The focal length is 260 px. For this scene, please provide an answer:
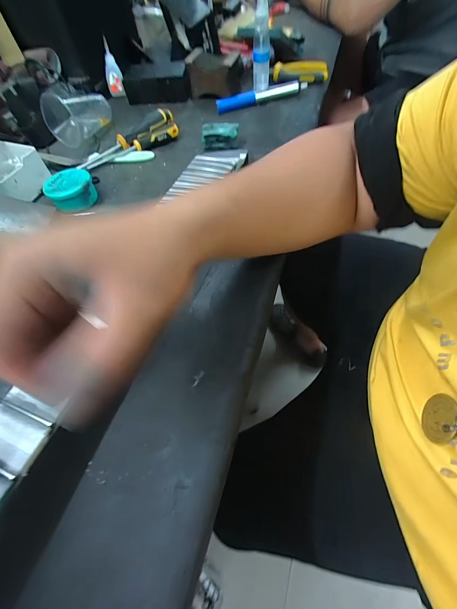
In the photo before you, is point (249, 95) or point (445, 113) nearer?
point (445, 113)

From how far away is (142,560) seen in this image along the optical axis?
0.183m

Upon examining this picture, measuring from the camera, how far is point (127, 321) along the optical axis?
0.122m

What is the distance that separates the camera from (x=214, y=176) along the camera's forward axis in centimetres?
34.9

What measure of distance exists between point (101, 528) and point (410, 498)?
265 millimetres

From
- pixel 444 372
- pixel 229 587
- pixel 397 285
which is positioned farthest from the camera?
pixel 229 587

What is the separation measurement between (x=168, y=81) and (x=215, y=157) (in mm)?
268

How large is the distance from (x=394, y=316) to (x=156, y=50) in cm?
82.6

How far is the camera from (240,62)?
532 mm

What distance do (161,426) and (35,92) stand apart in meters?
0.611

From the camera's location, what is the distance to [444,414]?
23.7cm

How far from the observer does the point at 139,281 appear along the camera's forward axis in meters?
0.127

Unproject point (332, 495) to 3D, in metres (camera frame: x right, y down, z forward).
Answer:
(0.176, 0.322, 0.448)

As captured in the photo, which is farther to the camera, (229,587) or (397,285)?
(229,587)

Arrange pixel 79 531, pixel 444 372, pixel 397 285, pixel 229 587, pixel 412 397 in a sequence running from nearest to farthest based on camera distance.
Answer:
pixel 79 531 → pixel 444 372 → pixel 412 397 → pixel 397 285 → pixel 229 587

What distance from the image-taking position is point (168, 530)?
19.2 cm

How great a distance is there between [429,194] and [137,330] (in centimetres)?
27.2

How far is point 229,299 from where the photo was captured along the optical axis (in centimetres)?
28.8

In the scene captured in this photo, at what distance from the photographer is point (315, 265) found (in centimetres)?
47.8

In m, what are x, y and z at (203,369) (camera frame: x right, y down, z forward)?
(-0.023, 0.061, 0.248)

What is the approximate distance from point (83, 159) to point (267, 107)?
34.3 centimetres

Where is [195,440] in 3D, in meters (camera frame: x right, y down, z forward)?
(-0.027, 0.111, 0.216)

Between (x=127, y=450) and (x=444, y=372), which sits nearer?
(x=127, y=450)
